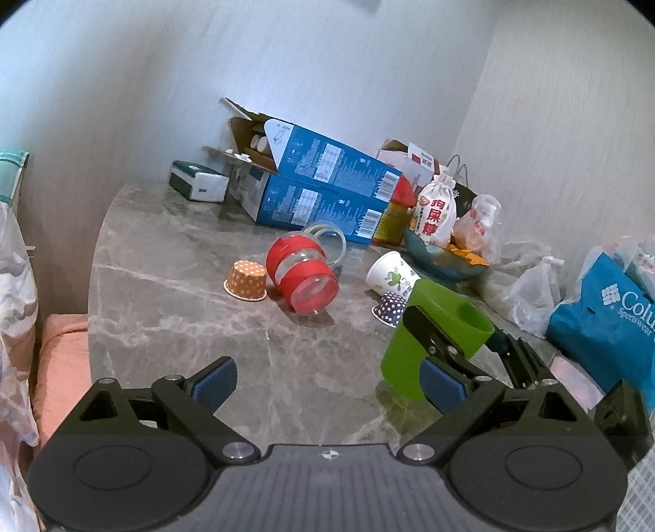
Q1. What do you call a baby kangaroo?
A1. A joey.

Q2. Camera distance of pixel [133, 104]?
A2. 504 mm

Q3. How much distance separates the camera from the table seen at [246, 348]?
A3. 249 mm

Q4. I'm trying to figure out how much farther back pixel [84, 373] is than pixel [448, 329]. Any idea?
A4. 264 mm

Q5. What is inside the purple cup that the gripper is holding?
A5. The cup by the gripper is green, not purple.

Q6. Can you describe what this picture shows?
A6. A black robot gripper is reaching over a grey marbled table with cups, a red and clear mug, blue boxes and plastic bags on it.

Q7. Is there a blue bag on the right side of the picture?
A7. Yes, there is.

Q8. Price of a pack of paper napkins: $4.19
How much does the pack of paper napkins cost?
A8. The pack of paper napkins costs $4.19.

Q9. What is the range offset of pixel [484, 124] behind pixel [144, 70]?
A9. 547 mm

